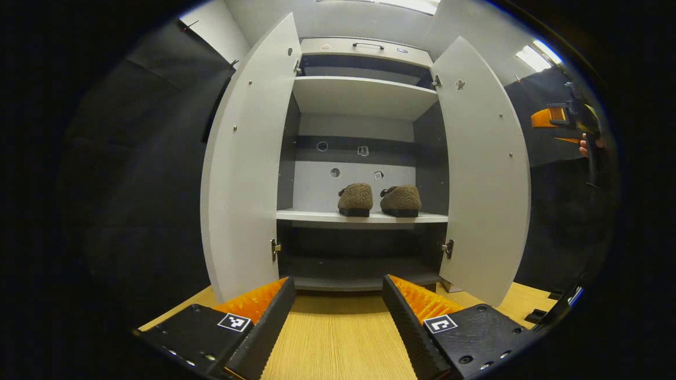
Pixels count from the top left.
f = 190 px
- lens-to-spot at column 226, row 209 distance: 21.2 cm
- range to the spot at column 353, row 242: 69.3 cm
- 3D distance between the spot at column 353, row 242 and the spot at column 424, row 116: 61.5 cm
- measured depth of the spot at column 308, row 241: 69.2 cm
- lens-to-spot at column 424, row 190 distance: 60.8 cm
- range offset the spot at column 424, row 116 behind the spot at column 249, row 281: 32.9 cm
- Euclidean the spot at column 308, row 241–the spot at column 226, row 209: 52.1 cm
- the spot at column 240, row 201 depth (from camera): 25.5 cm
